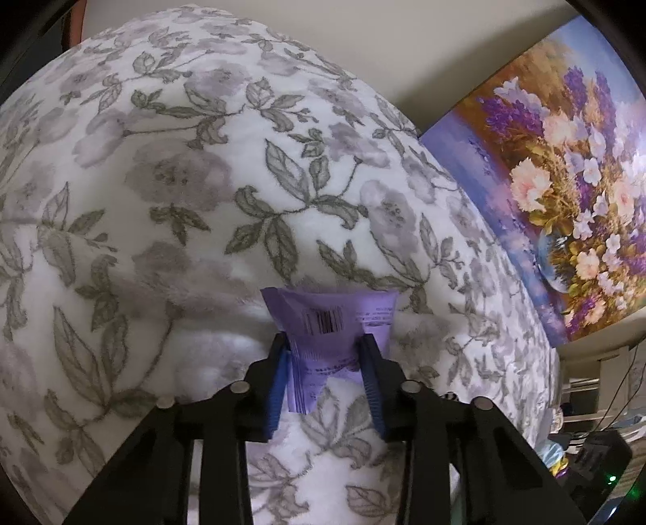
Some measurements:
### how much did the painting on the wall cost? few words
can't tell from the photo

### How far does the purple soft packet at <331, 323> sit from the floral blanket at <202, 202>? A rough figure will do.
0.10 meters.

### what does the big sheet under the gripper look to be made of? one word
fabric

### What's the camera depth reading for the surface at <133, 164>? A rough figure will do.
0.12 meters.

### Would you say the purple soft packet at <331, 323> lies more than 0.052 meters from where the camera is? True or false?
True.

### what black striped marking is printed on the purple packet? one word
barcode

